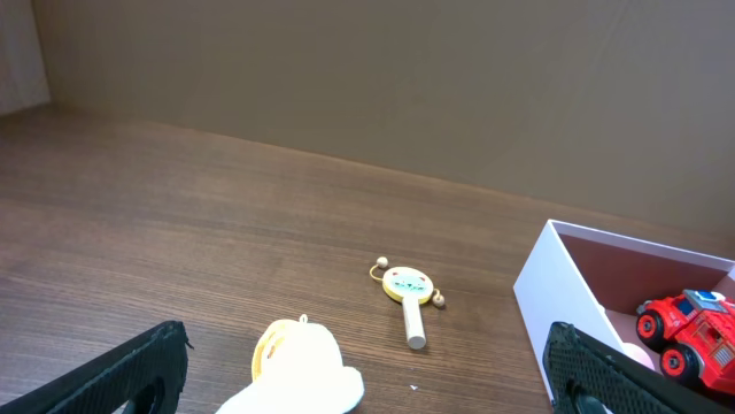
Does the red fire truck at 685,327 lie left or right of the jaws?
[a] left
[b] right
b
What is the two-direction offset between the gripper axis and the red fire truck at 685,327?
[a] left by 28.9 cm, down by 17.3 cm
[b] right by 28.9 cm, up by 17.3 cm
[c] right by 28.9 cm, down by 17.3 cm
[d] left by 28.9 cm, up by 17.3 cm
c
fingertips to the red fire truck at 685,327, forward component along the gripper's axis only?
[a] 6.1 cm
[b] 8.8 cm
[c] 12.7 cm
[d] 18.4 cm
d
